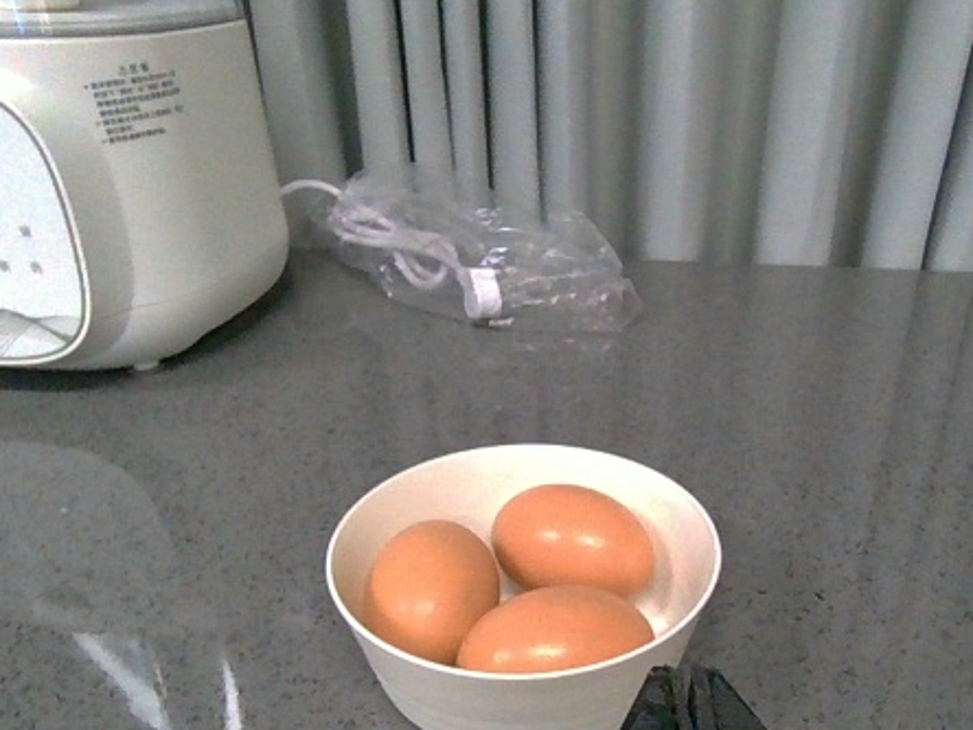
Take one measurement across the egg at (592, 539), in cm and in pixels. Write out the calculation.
Physical span ≈ 5.5 cm
Edge pixels: (491, 529), (651, 546)
Span in the image = √((651 − 491)² + (546 − 529)²) = 161 px
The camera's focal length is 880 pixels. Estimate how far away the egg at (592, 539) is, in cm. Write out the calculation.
Distance = focal length × physical span ÷ span in the image = 880 × 5.5 ÷ 161 = 30.1 cm
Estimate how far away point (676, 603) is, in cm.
28.6
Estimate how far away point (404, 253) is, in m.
0.592
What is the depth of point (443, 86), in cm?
61.3
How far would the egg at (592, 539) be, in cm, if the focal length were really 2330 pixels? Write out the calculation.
Distance = focal length × physical span ÷ span in the image = 2330 × 5.5 ÷ 161 = 79.6 cm
